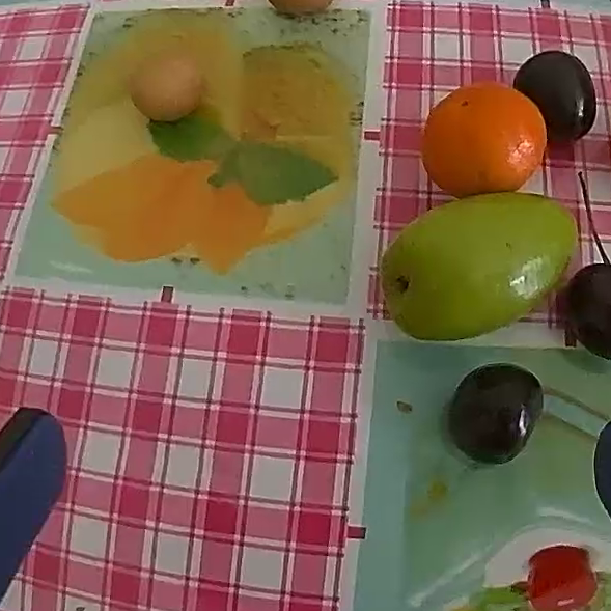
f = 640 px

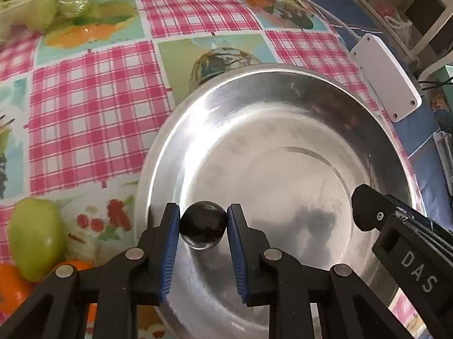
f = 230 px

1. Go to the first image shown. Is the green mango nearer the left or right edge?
right
